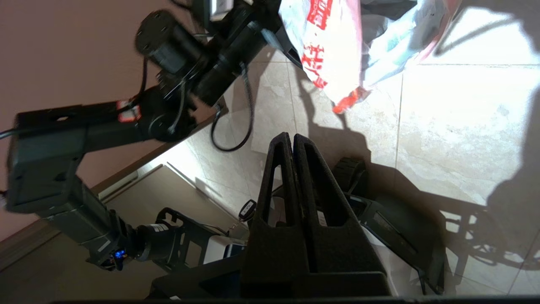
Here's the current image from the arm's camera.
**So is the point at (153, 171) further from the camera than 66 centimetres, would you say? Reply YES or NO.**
YES

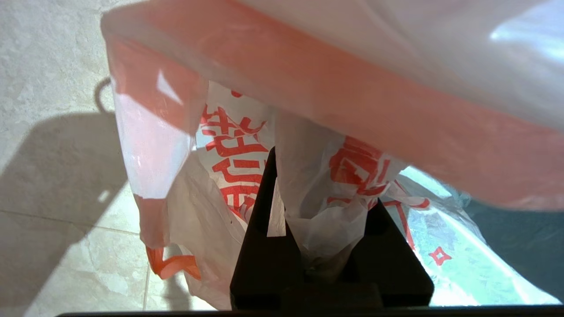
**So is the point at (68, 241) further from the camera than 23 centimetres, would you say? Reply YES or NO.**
YES

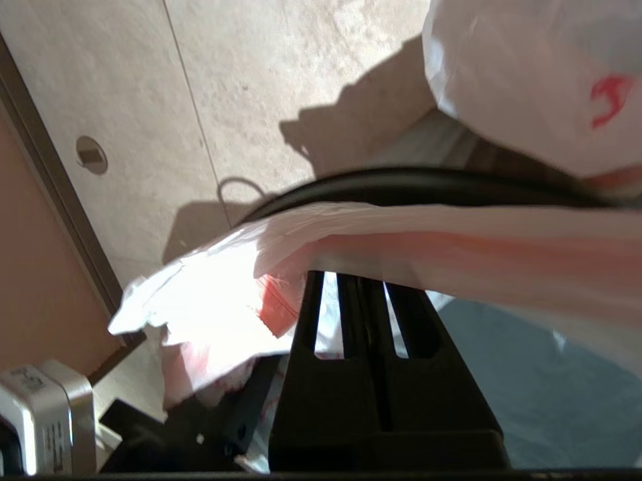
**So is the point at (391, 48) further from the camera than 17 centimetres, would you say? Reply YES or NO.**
YES

